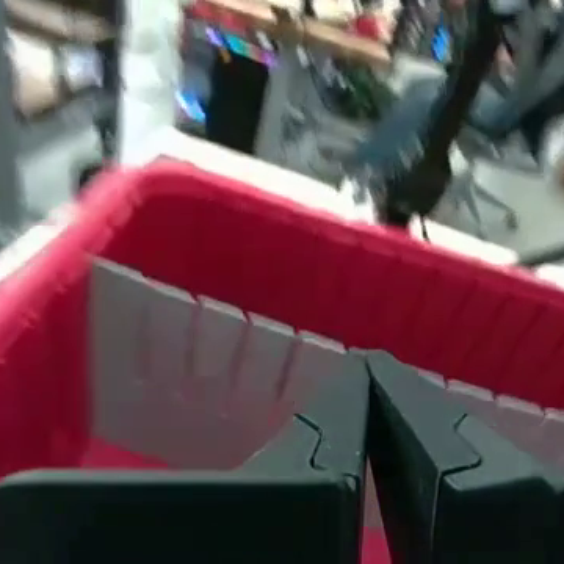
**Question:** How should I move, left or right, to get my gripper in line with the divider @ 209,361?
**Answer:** left

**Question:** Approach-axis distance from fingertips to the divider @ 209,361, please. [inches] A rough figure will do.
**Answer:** 8

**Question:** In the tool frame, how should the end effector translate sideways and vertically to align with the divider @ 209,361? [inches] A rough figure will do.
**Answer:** left by 3; down by 4

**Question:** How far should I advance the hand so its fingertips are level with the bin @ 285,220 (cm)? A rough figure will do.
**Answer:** 28

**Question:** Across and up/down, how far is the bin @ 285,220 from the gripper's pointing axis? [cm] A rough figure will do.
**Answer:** left by 4; down by 3

